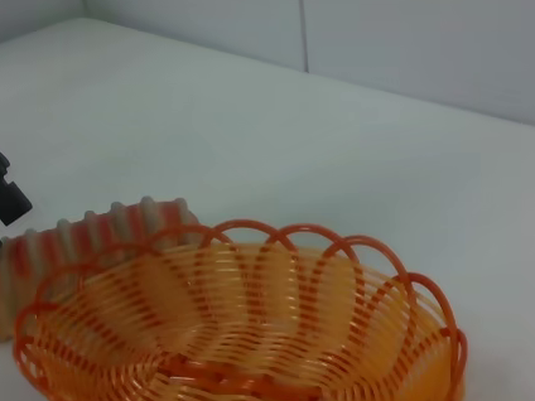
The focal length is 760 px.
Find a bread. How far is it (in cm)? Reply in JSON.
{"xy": [52, 259], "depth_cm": 40.7}
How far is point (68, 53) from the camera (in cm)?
84.6
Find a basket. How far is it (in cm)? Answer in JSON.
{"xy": [237, 353], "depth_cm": 35.8}
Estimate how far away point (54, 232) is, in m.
0.420
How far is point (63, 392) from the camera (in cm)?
32.0
